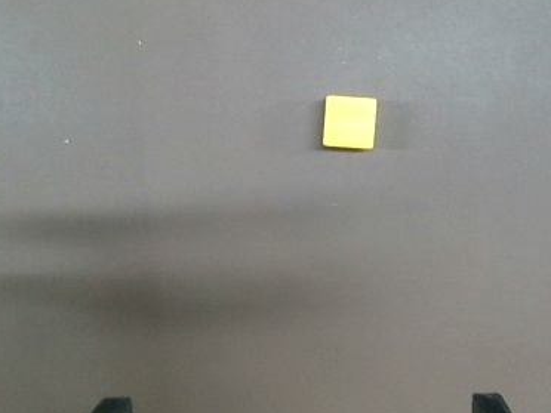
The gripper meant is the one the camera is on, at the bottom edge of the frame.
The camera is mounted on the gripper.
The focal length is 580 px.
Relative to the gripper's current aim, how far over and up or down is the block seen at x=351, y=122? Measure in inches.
right 1.0 inches and up 3.4 inches
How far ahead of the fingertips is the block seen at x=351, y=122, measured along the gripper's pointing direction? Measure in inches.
16.3 inches
